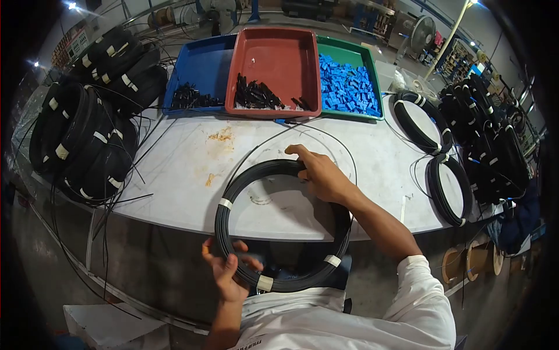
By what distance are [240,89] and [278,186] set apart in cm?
31.5

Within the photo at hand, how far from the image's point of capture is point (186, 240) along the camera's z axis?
0.978 meters

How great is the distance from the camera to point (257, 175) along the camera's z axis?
35.9 centimetres

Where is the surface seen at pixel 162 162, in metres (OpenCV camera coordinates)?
(-0.311, -0.039, 0.411)

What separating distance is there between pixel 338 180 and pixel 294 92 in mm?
339

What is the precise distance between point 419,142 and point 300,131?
43.6 cm

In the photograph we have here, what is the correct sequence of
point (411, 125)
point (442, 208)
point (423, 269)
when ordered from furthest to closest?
1. point (411, 125)
2. point (442, 208)
3. point (423, 269)

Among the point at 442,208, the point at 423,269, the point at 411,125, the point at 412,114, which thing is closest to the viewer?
the point at 423,269

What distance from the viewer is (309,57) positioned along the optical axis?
19.78 inches

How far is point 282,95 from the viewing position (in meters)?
0.499

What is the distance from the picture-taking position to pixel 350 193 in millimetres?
292

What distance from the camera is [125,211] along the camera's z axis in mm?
333

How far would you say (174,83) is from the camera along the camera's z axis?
479mm

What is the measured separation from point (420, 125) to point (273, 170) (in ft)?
2.111

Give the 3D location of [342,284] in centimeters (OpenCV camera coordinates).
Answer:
(18.9, 31.5, 43.1)

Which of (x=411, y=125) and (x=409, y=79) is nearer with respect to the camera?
(x=411, y=125)

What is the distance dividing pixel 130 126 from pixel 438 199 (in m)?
0.980

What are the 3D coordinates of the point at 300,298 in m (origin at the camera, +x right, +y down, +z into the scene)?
(0.055, 0.303, 0.370)

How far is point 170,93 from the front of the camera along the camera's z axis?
468 millimetres

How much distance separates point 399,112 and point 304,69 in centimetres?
37.4

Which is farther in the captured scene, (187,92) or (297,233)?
(187,92)

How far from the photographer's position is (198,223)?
350 millimetres
